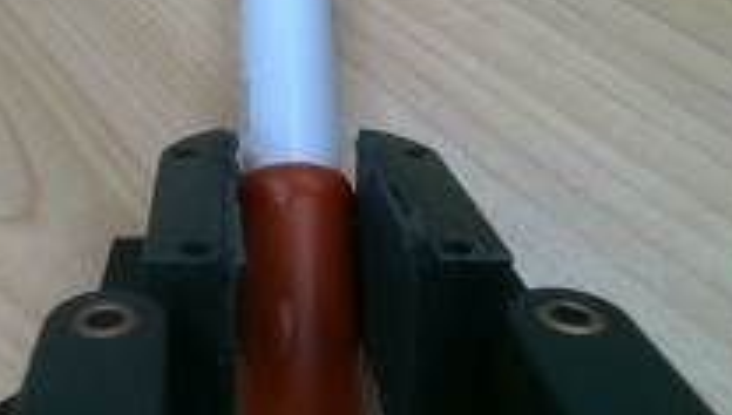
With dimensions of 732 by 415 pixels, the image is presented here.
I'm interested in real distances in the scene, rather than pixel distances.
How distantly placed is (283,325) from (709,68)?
0.095 m

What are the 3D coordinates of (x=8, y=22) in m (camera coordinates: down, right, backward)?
(-0.032, -0.061, -0.121)

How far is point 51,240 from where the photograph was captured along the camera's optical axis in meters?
0.108

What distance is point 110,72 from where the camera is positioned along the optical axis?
0.396 ft

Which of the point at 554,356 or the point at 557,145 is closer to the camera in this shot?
the point at 554,356

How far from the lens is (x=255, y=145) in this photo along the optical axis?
0.310 feet

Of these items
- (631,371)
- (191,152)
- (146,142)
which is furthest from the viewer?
(146,142)

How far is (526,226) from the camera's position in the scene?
0.122 meters

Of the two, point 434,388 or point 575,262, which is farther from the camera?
point 575,262

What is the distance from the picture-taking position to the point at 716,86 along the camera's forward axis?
13.8 cm

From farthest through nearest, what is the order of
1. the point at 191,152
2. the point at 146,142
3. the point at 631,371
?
the point at 146,142
the point at 191,152
the point at 631,371

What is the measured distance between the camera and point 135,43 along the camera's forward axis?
12.4 cm

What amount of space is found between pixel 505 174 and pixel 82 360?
8.1 centimetres

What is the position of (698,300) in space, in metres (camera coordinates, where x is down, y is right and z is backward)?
(0.013, 0.047, -0.122)

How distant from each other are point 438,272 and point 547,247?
0.054 metres

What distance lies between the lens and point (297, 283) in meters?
0.084

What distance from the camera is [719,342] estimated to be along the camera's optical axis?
0.392 feet

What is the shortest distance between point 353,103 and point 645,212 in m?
0.047

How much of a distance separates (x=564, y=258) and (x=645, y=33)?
0.047 meters

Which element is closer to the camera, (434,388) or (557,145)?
(434,388)

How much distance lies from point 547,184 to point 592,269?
0.014 m

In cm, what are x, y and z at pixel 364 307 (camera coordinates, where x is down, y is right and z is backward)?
(1.1, -0.1, -8.9)

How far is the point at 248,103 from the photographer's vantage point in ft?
0.320
